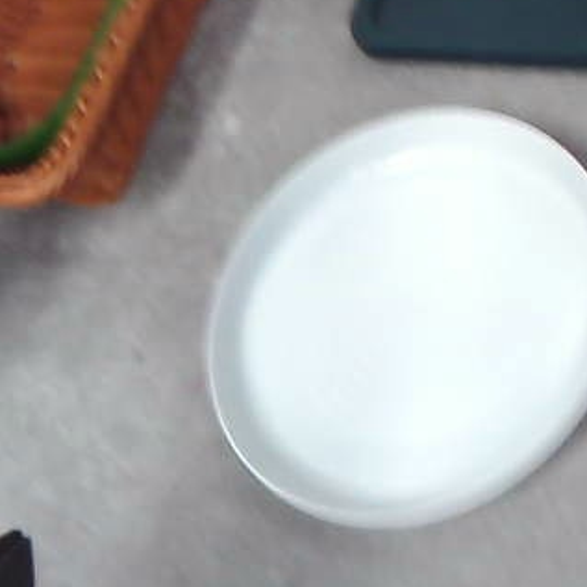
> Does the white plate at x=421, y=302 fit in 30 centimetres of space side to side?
yes
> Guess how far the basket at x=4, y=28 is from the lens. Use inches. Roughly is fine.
About 22 inches from the camera.
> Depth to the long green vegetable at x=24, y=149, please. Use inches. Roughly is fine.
Estimated at 18 inches.
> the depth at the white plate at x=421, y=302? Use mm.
The white plate at x=421, y=302 sits about 360 millimetres away.
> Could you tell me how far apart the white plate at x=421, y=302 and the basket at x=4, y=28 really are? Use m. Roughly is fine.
Best guess: 0.38 metres.
